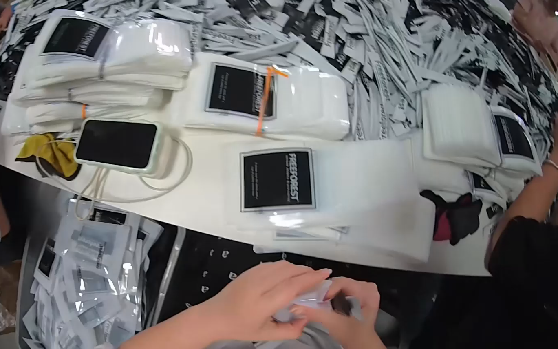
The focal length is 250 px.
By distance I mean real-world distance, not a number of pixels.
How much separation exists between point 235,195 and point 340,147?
166 millimetres

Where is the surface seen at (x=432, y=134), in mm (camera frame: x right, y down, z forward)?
(238, -62, 330)

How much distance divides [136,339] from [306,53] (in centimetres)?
50.1

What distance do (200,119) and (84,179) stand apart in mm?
241

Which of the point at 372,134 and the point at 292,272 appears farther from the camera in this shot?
the point at 372,134

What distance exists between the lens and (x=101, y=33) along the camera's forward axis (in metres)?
0.266

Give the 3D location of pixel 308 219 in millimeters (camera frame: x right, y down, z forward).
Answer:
(41, 61, 334)

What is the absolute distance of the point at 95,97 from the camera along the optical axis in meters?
0.298

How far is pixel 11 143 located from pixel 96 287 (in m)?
0.401

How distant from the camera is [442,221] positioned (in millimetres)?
358

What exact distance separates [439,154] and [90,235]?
674mm

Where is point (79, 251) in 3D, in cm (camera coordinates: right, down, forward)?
(-42.7, 16.9, 39.7)

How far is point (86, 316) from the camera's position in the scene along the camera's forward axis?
36.2cm

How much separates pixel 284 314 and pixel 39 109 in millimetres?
504

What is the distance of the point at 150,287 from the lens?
1.309 ft

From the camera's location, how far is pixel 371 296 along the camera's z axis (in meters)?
0.217

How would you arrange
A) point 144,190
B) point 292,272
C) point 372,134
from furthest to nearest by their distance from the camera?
1. point 372,134
2. point 144,190
3. point 292,272

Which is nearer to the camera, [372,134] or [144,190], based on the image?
[144,190]

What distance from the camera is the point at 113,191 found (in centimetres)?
34.9

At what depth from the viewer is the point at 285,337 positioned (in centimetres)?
21.3

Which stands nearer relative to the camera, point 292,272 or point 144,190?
point 292,272

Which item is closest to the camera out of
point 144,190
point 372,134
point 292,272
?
point 292,272

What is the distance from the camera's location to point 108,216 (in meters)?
0.449
